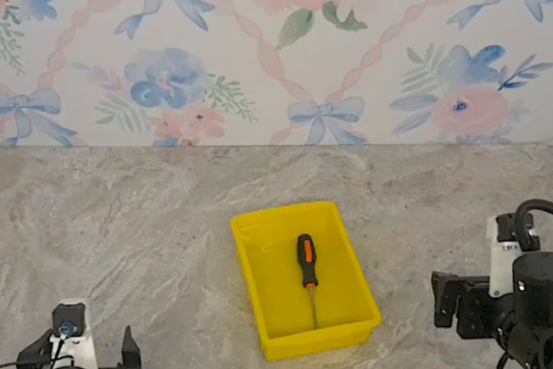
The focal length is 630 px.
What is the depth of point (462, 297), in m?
0.71
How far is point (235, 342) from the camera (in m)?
0.98
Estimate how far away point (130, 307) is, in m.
1.01
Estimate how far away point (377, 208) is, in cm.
114.1
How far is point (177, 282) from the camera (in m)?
1.04
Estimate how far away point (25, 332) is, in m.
0.99
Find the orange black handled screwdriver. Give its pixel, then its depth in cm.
(308, 254), 103.8 cm
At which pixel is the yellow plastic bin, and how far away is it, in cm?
(290, 316), 99.3 cm
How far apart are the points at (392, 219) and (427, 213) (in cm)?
7.0
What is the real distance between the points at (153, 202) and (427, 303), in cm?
50.5
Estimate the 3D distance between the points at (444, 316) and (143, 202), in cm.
60.1
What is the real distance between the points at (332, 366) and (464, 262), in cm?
30.4
